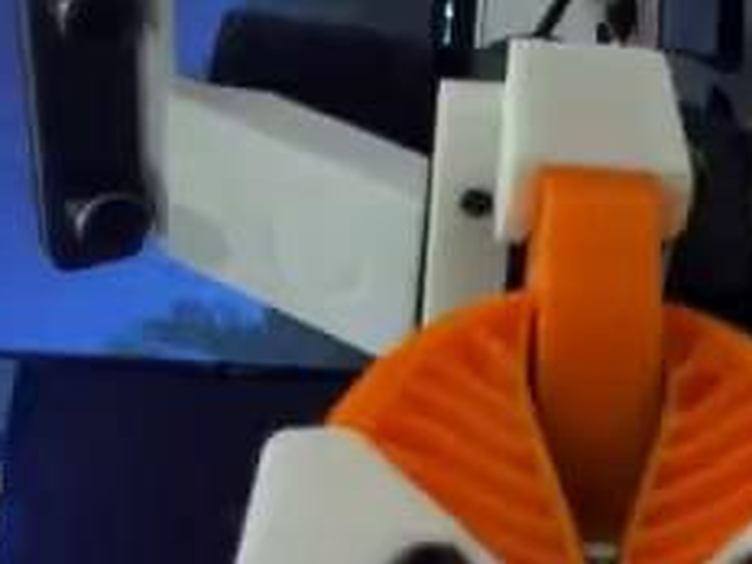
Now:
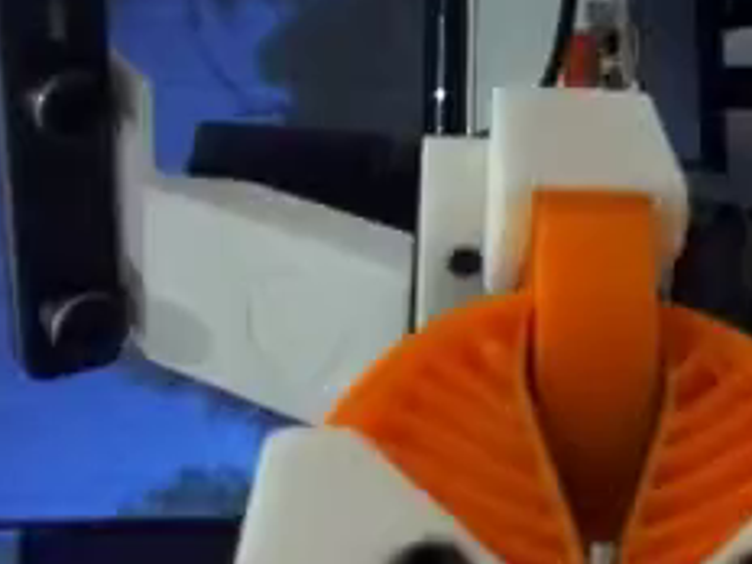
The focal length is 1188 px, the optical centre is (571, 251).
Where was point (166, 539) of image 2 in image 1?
[161, 378]
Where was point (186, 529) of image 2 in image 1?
[181, 371]
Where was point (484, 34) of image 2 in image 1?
out of view
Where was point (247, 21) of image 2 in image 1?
out of view
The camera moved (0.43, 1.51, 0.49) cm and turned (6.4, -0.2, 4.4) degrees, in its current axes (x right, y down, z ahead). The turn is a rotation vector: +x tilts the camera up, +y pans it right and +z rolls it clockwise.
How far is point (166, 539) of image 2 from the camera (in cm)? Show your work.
Same point in image 1: (161, 378)
Lens distortion: small
Without the rotation = (161, 378) rotated by (-6.4, 0.2, -4.4) degrees = (174, 546)
Disparity in x = 174 - 166 = 8 px, too small to triangulate
Depth by eye ≈ 189.6 cm
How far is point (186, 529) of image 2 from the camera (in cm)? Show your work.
Same point in image 1: (181, 371)
Lens distortion: small
Without the rotation = (181, 371) rotated by (-6.4, 0.2, -4.4) degrees = (194, 537)
Disparity in x = 194 - 186 = 8 px, too small to triangulate
Depth by eye ≈ 190.2 cm
